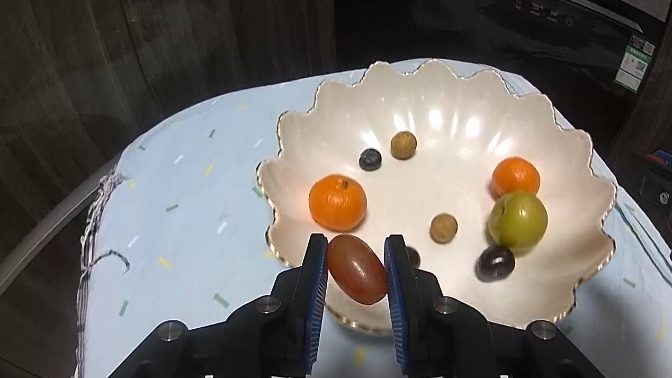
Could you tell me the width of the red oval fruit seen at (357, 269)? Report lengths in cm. That'd be about 1.7 cm.
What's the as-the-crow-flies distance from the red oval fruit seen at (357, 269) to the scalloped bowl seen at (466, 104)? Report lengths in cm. 26.9 cm or so.
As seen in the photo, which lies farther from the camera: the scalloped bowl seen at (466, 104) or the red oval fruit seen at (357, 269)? The scalloped bowl is the more distant one.
